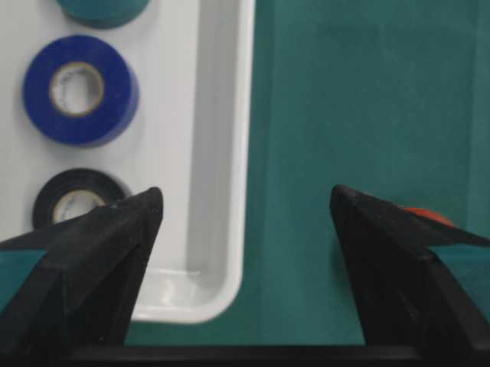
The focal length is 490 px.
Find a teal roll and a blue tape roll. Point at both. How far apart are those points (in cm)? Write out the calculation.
Teal roll: at (106, 14), depth ≈ 32.7 cm
Blue tape roll: at (93, 126), depth ≈ 32.6 cm
Difference across the image ≈ 7.6 cm
Depth difference = 32.7 − 32.6 = 0.1 cm
Distance = √(difference across the image² + depth difference²) = √(7.6² + 0.1²) = 7.6 cm
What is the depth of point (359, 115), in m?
0.338
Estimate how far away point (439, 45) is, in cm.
33.7
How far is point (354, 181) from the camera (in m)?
0.335
